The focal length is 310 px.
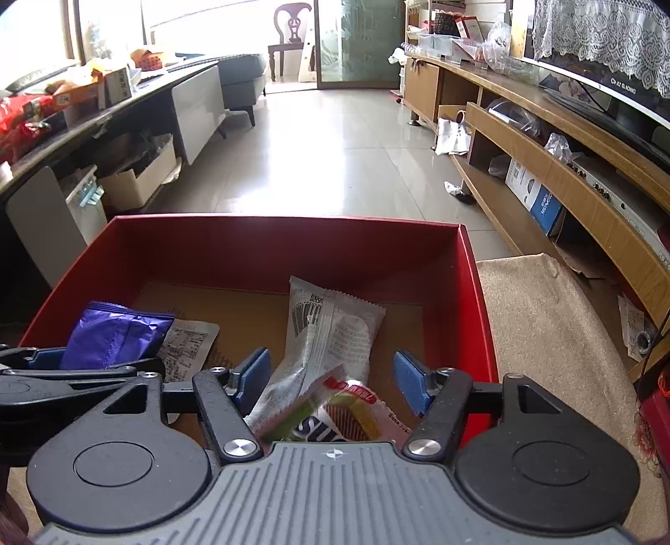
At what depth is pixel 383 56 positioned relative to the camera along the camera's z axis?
2.012 metres

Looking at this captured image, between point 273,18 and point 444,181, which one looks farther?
point 273,18

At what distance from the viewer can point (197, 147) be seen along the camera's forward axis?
0.918 meters

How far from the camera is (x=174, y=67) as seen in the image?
1072mm

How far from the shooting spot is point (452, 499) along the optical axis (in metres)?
0.041

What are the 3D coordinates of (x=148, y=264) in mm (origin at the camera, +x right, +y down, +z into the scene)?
(-164, -16, 238)

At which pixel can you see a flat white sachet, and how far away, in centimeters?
[189,340], 19.8 centimeters

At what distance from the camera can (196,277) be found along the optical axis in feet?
0.785

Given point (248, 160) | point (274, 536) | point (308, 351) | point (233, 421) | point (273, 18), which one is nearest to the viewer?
point (274, 536)

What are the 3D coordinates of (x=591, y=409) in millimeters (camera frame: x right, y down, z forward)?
(181, 89, 152)

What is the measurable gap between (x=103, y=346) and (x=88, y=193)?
18.92 inches

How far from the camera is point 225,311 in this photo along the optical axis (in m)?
0.226

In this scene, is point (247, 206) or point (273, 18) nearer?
point (247, 206)

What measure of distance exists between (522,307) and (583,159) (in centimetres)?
37.8

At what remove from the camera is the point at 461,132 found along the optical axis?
796 millimetres

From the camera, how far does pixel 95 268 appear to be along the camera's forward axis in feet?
0.637

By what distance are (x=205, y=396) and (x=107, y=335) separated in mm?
129

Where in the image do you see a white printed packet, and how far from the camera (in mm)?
(331,331), 175 mm

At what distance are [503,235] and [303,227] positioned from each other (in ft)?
1.663
